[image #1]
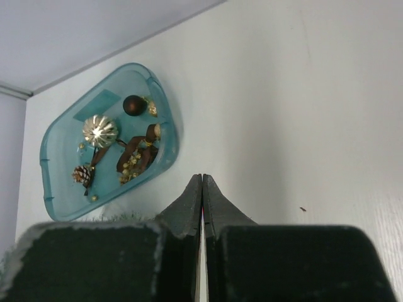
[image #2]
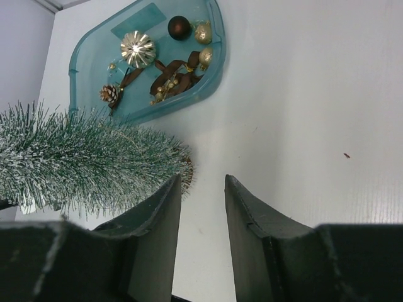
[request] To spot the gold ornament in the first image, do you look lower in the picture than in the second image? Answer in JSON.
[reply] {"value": "yes"}
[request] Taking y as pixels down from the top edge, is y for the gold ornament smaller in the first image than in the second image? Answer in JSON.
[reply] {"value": "no"}
